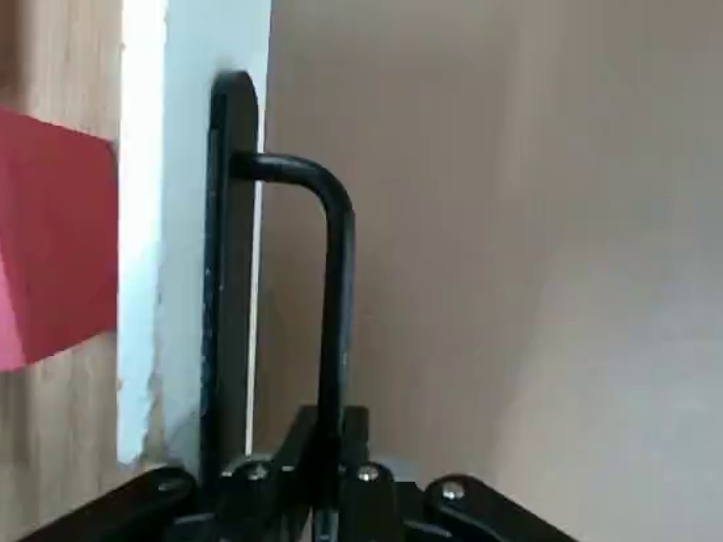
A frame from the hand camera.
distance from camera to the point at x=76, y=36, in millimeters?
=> 210 millimeters
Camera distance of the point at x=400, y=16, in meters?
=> 0.261 meters
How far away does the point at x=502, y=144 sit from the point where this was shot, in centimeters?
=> 26.3 centimeters
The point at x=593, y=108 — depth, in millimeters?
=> 259 millimeters
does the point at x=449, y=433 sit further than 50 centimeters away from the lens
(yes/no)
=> no
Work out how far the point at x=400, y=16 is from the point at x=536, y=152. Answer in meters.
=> 0.100 meters
